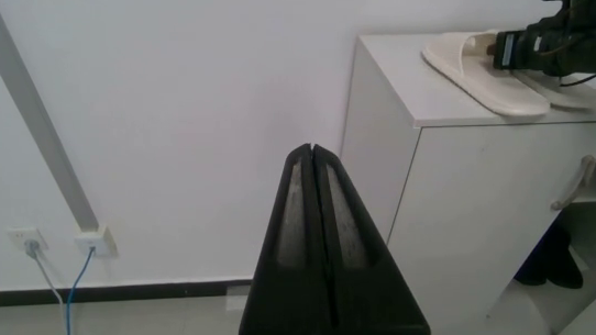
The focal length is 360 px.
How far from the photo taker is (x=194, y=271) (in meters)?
0.965

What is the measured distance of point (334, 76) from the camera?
2.102ft

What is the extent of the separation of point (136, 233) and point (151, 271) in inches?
6.27

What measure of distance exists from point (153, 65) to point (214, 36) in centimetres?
11.5

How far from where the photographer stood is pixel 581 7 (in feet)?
1.110

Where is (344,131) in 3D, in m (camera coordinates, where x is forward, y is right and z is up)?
(0.716, 0.091, 0.071)

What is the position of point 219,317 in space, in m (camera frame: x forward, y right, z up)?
(0.986, -0.219, -0.418)

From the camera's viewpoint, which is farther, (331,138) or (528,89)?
(331,138)

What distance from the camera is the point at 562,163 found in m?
0.446

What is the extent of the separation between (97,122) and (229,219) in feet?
1.159

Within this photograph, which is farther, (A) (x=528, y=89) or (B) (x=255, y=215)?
(B) (x=255, y=215)

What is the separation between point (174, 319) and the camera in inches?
38.44

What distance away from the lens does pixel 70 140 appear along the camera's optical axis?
659 mm

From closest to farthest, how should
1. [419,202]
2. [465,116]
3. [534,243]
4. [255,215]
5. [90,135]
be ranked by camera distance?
[465,116]
[419,202]
[534,243]
[90,135]
[255,215]

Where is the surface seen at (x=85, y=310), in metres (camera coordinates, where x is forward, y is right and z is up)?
(0.980, -0.600, -0.403)

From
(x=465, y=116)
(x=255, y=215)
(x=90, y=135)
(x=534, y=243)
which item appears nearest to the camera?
(x=465, y=116)

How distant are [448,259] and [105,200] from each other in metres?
0.684

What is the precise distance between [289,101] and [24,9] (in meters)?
0.430

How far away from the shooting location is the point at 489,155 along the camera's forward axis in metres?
0.418

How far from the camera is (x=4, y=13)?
51.5 centimetres

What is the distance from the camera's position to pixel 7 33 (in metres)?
0.532

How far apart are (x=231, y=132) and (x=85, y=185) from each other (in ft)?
1.100

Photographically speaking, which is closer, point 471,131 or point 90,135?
point 471,131
